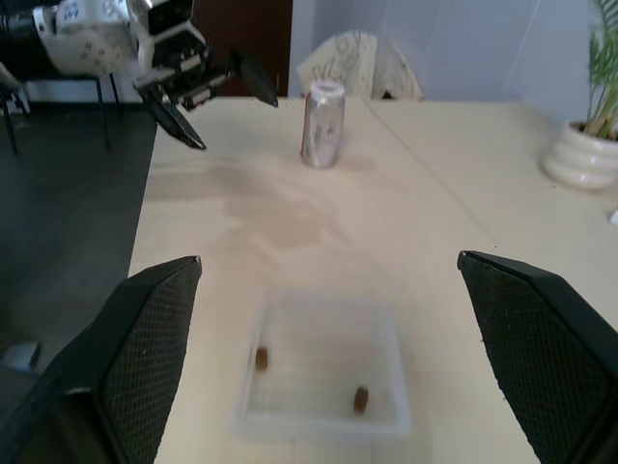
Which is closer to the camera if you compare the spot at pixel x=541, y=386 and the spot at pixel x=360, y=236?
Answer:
spot at pixel x=541, y=386
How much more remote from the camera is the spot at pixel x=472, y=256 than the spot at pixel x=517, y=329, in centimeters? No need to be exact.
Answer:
2
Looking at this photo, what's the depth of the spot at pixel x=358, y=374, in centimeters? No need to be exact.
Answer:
28
